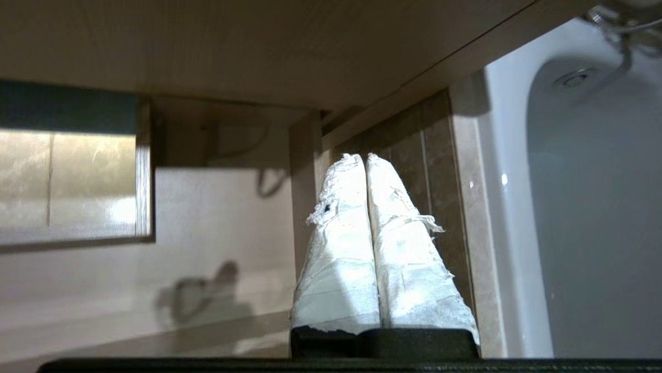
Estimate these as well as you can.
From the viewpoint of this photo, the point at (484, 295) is 18 inches away.
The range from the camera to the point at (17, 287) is 19 inches.
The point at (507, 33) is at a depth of 13 inches.
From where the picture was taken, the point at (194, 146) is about 25 inches away.
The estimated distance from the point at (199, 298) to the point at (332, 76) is 17 inches.
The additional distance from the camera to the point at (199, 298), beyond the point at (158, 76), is 8 inches.
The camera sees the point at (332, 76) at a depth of 16 inches.
